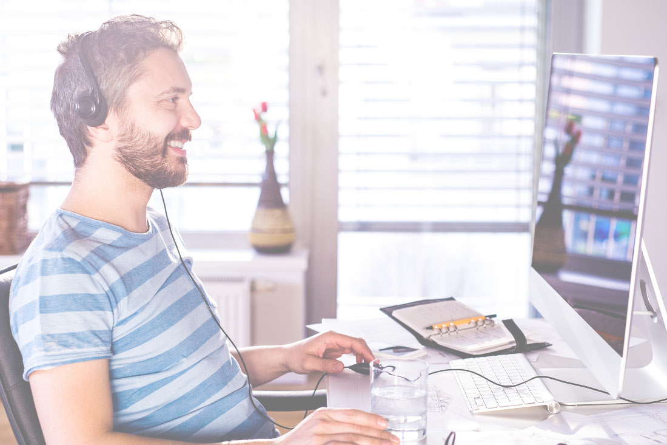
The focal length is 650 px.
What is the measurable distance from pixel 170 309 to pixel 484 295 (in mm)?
1907

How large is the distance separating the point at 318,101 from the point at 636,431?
1.91m

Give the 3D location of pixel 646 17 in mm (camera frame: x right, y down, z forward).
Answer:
(1138, -746, 2355)

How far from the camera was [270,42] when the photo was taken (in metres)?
2.59

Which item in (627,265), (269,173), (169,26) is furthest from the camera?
(269,173)

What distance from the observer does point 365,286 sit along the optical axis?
2736mm

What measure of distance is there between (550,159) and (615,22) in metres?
1.39

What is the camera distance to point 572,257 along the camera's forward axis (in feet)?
3.58

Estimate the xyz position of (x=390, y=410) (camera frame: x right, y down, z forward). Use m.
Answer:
(0.08, 0.28, 0.95)

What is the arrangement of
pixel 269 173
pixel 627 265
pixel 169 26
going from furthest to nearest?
1. pixel 269 173
2. pixel 169 26
3. pixel 627 265

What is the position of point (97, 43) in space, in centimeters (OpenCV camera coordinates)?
(-40, -31, 111)

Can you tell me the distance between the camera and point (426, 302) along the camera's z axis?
147 cm

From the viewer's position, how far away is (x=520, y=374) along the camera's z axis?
112cm

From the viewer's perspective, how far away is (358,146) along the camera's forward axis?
103 inches

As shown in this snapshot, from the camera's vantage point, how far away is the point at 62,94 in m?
1.12

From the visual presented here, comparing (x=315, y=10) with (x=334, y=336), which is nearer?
(x=334, y=336)

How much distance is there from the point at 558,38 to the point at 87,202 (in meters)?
2.10

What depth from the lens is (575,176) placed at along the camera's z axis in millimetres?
1100

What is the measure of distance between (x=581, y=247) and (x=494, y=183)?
1621 mm

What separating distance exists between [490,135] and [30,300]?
206cm

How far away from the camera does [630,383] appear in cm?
110

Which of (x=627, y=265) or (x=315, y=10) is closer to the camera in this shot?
(x=627, y=265)

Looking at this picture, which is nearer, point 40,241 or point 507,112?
point 40,241
